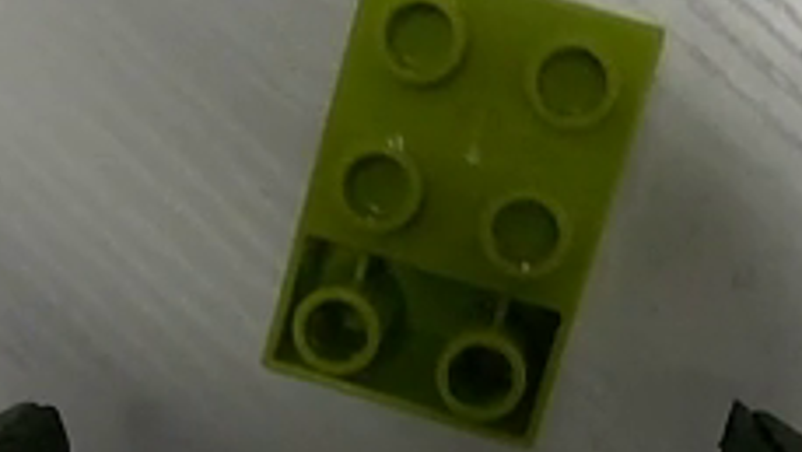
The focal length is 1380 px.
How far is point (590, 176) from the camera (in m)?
0.142
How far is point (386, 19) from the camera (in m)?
0.139
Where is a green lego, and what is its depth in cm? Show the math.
Location: (485, 120)
Edge pixels: (320, 155), (595, 237)
Size in the image = sqrt((595 - 320)**2 + (237 - 155)**2) = 287 px
Real size ~ 3.0 cm
Depth = focal length * real size / size in the image = 1380 * 3.0 / 287 = 14.4 cm
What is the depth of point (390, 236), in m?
0.146
